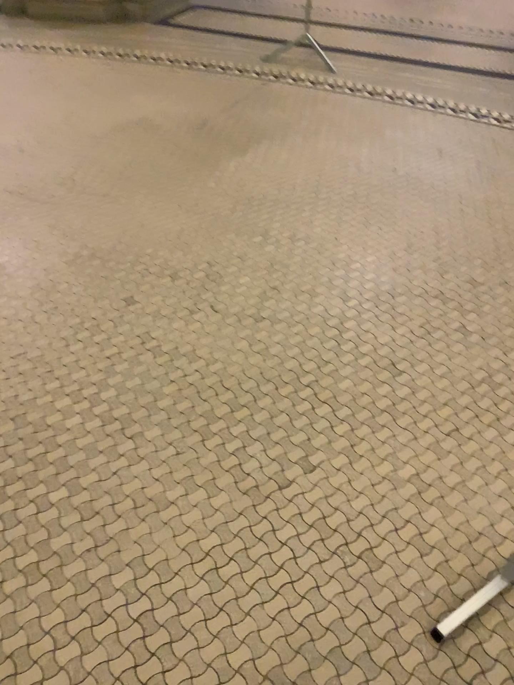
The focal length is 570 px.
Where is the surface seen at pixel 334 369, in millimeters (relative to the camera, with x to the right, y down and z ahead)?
(239, 103, 1724)

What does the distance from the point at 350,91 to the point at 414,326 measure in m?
2.20

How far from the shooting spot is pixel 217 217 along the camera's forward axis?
2.37 metres

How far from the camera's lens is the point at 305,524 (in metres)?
1.34

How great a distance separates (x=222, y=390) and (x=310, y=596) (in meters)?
0.63

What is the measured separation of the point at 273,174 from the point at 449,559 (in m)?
1.90

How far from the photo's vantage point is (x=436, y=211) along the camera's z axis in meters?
2.44

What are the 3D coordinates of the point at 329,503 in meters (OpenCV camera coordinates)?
(0.18, 0.41, 1.38)

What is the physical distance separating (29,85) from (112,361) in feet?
8.36

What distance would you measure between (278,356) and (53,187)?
1432 mm

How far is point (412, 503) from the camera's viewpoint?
4.55 feet

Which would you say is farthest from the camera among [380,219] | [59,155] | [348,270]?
[59,155]

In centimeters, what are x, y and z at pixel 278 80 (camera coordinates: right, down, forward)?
(14, -163, 363)

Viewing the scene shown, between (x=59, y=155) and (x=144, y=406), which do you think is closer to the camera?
(x=144, y=406)

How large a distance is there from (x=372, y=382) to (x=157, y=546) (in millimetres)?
767

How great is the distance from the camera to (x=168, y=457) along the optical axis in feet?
4.85

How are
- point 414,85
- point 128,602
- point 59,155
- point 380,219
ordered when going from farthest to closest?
point 414,85 → point 59,155 → point 380,219 → point 128,602

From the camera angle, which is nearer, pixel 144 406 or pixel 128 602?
pixel 128 602

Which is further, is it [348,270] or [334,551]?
[348,270]

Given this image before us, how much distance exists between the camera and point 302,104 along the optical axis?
3.33 m

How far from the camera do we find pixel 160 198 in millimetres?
2475

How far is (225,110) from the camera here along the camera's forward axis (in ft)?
10.7

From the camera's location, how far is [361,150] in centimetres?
288
